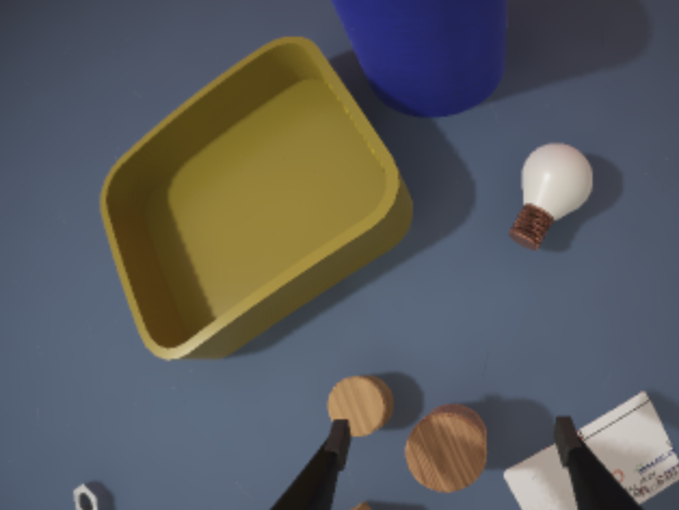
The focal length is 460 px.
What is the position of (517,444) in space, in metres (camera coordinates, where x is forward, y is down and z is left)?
(0.201, 0.093, -0.087)

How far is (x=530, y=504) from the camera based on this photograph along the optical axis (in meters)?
0.19

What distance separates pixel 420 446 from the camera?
0.18 meters

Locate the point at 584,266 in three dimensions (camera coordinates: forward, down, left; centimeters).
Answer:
(21.0, 0.3, -12.3)

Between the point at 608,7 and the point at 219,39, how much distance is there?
273 mm

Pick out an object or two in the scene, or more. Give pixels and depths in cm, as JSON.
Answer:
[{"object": "mug", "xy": [427, 27], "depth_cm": 17.8}, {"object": "tray", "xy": [249, 204], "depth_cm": 27.4}, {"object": "card", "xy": [623, 450], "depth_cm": 18.2}, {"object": "nut", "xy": [98, 500], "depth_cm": 26.2}, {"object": "cylinder", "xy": [448, 448], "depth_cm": 17.2}, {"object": "bulb", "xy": [550, 191], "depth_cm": 19.5}]

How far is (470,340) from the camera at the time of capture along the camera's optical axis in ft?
0.72

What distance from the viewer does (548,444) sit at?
196mm

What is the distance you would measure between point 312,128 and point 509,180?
0.390 feet

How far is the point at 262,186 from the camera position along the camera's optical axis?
0.899 feet

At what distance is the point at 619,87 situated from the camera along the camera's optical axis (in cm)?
22.5

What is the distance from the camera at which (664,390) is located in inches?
7.18

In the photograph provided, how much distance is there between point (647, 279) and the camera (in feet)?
0.65
